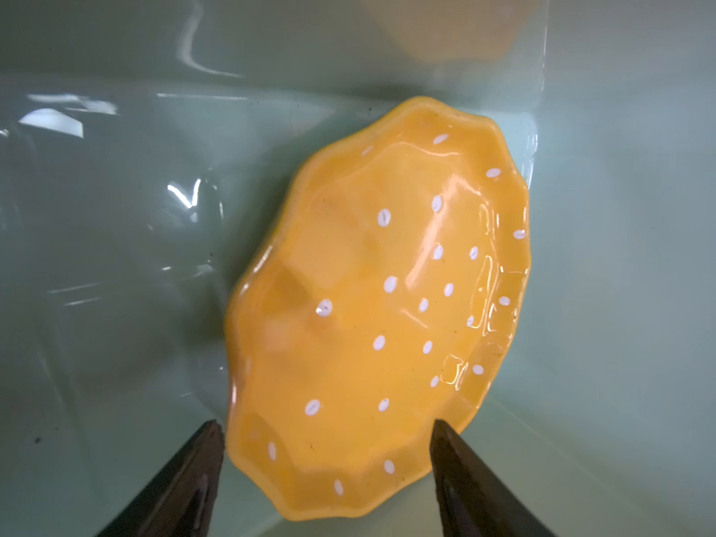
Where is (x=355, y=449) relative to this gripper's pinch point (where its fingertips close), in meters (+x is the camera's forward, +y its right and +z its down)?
(0.074, 0.009, 0.044)

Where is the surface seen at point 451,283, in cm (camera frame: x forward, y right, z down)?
(17.8, 5.2, 0.7)

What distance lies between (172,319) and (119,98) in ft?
0.228

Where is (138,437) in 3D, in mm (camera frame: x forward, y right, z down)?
(109, -85, 62)

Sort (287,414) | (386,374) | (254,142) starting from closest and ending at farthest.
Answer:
1. (254,142)
2. (287,414)
3. (386,374)

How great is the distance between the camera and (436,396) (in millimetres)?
200

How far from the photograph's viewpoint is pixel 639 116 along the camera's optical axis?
176 millimetres

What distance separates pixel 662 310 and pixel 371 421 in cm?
17.2

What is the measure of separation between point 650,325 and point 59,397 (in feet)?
0.930

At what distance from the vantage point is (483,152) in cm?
15.2

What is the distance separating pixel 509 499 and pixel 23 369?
0.137 metres

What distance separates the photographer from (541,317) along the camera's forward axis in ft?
0.765

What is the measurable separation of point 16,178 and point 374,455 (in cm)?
19.2

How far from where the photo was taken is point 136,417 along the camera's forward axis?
0.107 meters

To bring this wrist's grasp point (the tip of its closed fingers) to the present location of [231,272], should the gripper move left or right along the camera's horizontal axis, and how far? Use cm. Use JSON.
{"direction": "left", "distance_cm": 3.9}

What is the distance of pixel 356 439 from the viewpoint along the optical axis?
16.7 cm

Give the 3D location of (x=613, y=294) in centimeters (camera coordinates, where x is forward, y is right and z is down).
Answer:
(20.2, 15.4, 1.4)

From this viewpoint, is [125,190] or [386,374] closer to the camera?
[125,190]

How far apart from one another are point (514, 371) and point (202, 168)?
10.08 inches

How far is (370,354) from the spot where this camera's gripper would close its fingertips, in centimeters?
6.4

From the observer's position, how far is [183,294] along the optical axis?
106 mm

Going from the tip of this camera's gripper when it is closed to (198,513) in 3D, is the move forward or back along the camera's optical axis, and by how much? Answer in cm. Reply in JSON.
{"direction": "back", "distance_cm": 1.8}

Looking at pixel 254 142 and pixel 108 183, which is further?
pixel 254 142

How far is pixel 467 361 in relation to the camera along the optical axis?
0.681ft

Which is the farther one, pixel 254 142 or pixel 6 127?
pixel 254 142

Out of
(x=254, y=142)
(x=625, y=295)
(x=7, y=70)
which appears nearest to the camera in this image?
(x=7, y=70)

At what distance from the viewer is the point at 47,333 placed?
84 millimetres
